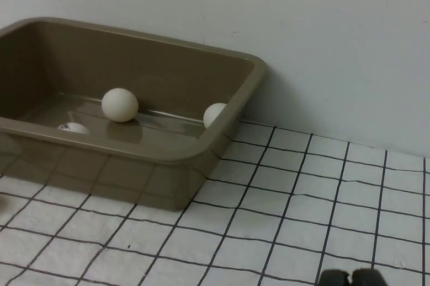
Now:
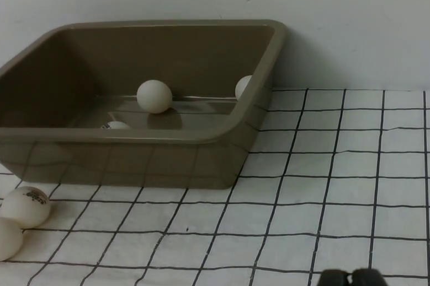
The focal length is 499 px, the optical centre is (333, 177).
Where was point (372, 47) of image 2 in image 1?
[345, 100]
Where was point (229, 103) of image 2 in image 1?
[194, 126]
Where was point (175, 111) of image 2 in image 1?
[138, 123]
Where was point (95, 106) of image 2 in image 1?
[55, 102]
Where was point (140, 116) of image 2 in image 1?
[100, 121]
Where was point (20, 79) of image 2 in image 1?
out of view
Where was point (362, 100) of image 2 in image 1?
[327, 148]
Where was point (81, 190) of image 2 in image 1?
[24, 186]
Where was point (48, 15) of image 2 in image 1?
[27, 3]
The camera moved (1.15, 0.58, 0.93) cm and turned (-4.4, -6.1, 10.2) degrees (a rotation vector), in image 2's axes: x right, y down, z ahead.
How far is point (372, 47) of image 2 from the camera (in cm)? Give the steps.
Match in image 1: (345, 100)
Lens distortion: small
With the camera's turn undone = (345, 100) rotated by (4.4, 6.1, -10.2) degrees = (381, 54)
Shift in x = 381 - 372 = 9 px, too small to triangulate
Depth by eye ≈ 58.1 cm
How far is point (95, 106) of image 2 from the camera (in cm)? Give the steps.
Match in image 1: (55, 102)
Lens distortion: small
With the camera's turn undone = (55, 102) rotated by (4.4, 6.1, -10.2) degrees = (107, 112)
Shift in x = 107 - 95 = 12 px
Pixels from centre = 107 - 333 = -226 px
Depth = (focal length × move right - pixels from centre × move ahead) / shift = (499 × 1.15 - (-226) × 0.93) / 12 = (573.85 - (-210.18)) / 12 = 784.03 / 12 = 65.3 cm
